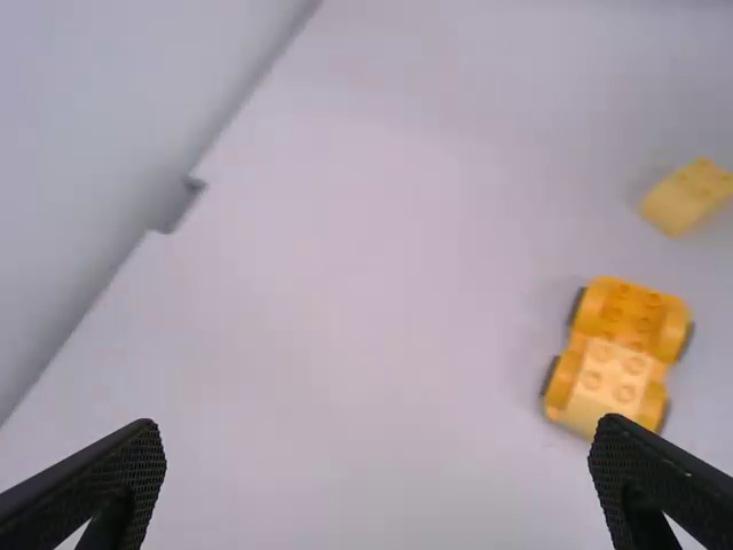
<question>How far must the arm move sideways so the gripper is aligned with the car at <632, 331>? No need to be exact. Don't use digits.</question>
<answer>six inches right</answer>
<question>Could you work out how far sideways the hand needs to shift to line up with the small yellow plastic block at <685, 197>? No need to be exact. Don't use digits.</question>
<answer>eight inches right</answer>
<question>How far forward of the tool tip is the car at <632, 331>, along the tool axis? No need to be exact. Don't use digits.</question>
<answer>six inches</answer>
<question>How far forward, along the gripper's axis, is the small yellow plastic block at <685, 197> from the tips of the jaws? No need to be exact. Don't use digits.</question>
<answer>eight inches</answer>
